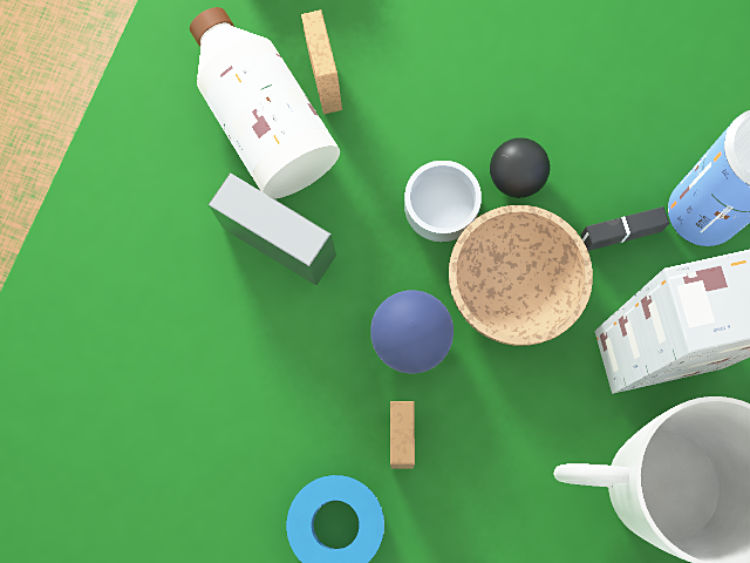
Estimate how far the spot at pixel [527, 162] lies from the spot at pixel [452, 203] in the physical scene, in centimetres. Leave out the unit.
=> 6.5
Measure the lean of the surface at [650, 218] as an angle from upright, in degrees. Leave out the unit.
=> 90
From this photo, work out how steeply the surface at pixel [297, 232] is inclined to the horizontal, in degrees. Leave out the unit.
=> 0
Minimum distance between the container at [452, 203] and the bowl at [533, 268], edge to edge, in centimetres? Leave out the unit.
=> 0.4
